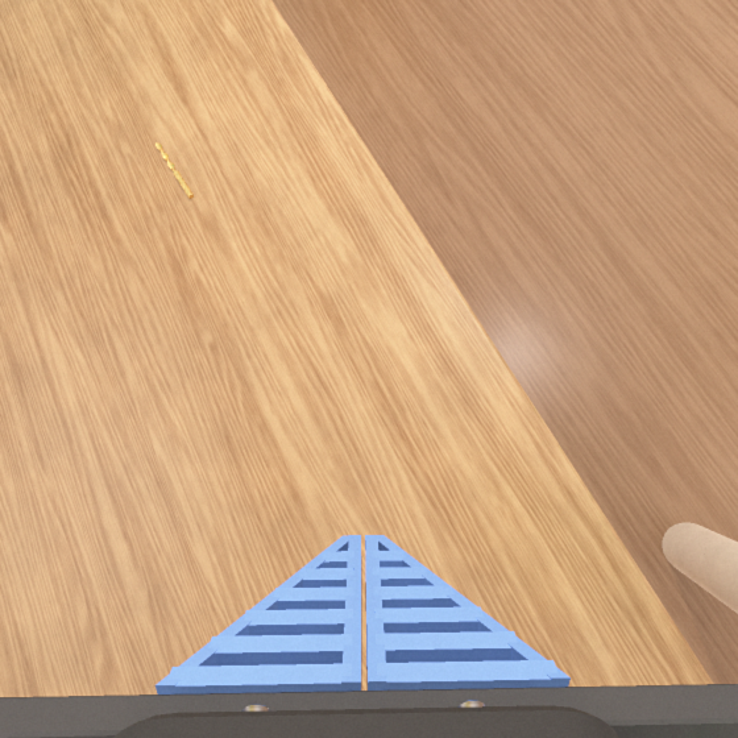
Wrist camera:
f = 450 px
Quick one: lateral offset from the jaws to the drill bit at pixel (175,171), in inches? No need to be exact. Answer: left: 7 in
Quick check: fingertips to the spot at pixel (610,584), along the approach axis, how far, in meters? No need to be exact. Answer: 0.11 m
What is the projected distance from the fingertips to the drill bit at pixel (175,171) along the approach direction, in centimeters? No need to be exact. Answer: 35 cm
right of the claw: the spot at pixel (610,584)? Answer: yes
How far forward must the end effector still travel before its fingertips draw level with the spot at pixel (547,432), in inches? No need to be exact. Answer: 6 in
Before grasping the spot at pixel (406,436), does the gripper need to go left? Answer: no
